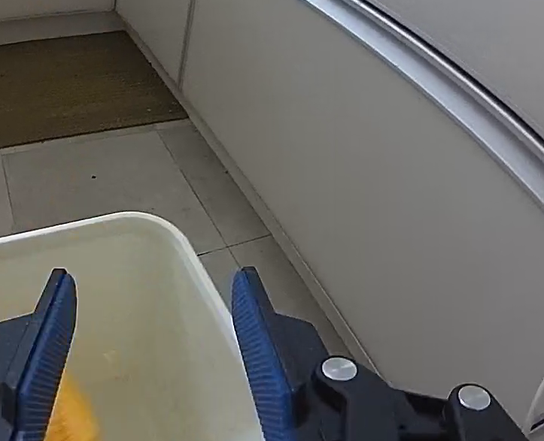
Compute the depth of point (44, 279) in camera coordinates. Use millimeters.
329 mm
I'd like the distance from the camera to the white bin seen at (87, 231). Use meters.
0.333 m
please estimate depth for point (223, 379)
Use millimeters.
323 mm
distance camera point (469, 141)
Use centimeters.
36.5 cm
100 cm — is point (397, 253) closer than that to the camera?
yes
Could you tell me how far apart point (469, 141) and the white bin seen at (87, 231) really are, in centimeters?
31.9 cm
